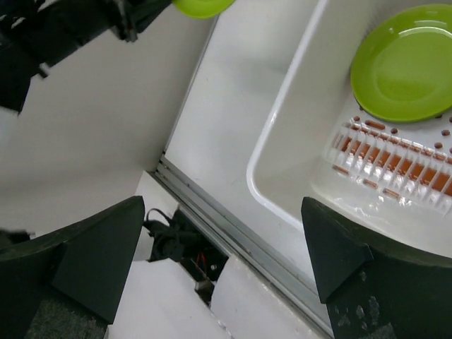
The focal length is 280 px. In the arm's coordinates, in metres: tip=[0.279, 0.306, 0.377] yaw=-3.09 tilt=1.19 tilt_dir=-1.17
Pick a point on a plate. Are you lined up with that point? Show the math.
Plate: at (400, 75)
Spot straight below the gripper: (381, 214)
Gap right in the image: about 0.049 m
Gap up in the image: about 0.186 m
Image right, in the arm's axes = (cos(yaw), sin(yaw)) = (cos(-3.09), sin(-3.09)) = (-0.999, -0.052)
Image up, in the arm's axes = (-sin(yaw), cos(yaw)) = (0.052, -0.999)
Move = gap right * image right + gap up * image up = 0.049 * (-0.999, -0.052) + 0.186 * (0.052, -0.999) = (-0.039, -0.188) m
New position = tip + move = (0.279, 0.306) + (-0.039, -0.188) = (0.240, 0.118) m
Length of the move = sqrt((-0.039)^2 + (-0.188)^2) = 0.192 m
Lined up (within 0.02 m)? 0.192 >= 0.02, so no
